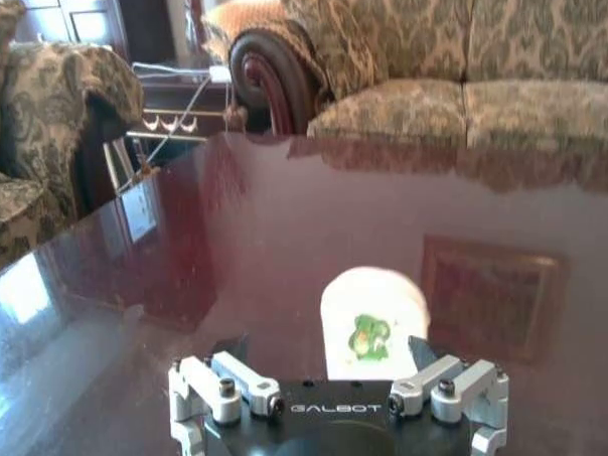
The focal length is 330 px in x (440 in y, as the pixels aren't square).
How far does the camera sit from the surface at x=450, y=110?
(A) 177.2 inches
(B) 43.3 inches
(C) 69.3 inches
(D) 110.8 inches
(B)
Where along the depth axis is the surface at x=258, y=387, counting from the camera?
(A) 5.1 inches
(B) 0.9 inches
(C) 1.6 inches
(D) 2.8 inches
(A)
From the camera, how far is the surface at x=332, y=41?
(A) 49.4 inches
(B) 69.5 inches
(C) 35.1 inches
(D) 24.9 inches
(A)
I want to know how far the surface at x=142, y=52 is from the camera.
(A) 85.0 inches
(B) 401.3 inches
(C) 872.2 inches
(D) 184.7 inches
(A)
If I'm looking through this camera, how far away is the surface at x=462, y=52?
(A) 57.1 inches
(B) 124.1 inches
(A)
